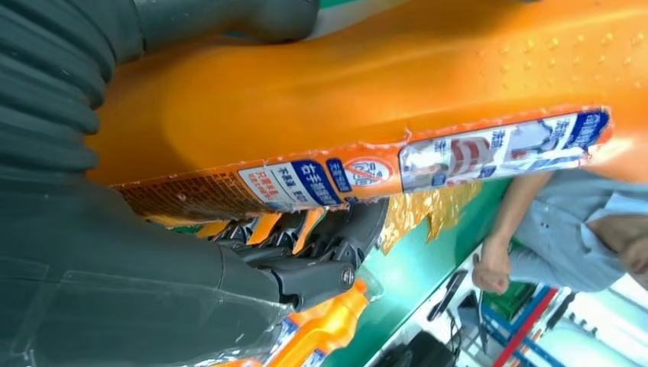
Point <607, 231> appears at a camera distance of 0.825 m.
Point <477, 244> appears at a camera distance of 0.884 m.
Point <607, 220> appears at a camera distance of 0.833 m.
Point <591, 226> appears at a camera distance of 0.859 m.
